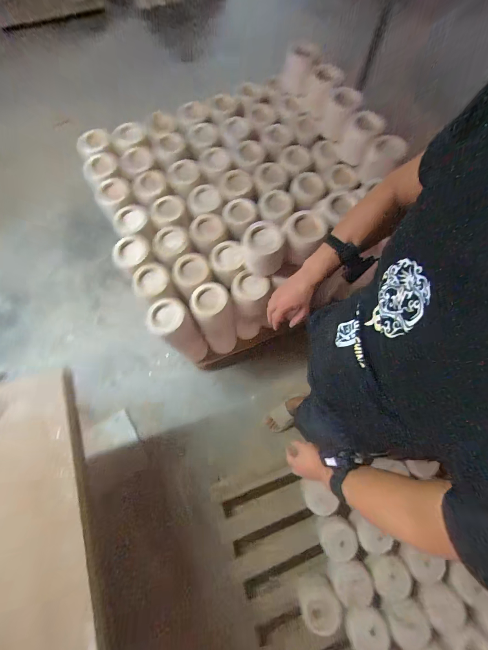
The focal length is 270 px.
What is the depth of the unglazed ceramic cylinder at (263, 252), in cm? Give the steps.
Edge pixels: (263, 220), (263, 276)
Actual size ≈ 18.3 cm
Apparent size = 276 - 220 = 56 px
Distance from the camera = focal length · actual size / apparent size = 270 · 18.3 / 56 = 88.2 cm
